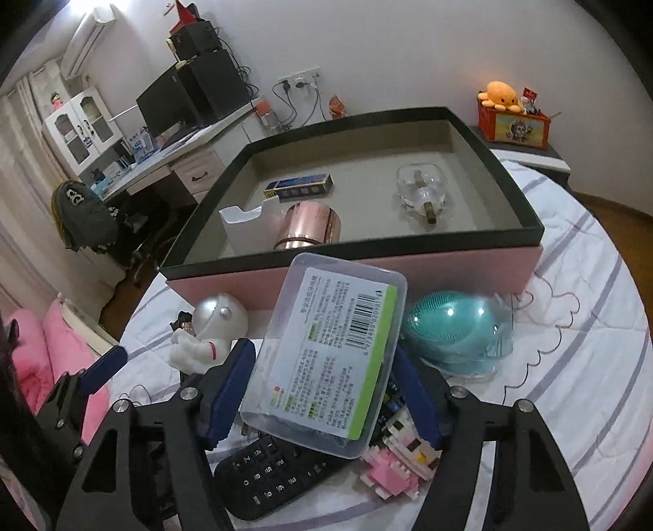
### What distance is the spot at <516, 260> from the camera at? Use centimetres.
About 11.4 centimetres

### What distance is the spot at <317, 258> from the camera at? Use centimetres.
About 12.3 centimetres

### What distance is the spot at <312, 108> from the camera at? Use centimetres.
About 111.3 centimetres

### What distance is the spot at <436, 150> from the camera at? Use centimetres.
About 26.3 centimetres

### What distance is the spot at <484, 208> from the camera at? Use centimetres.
About 18.3 centimetres

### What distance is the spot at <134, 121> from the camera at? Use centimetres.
About 131.9 centimetres

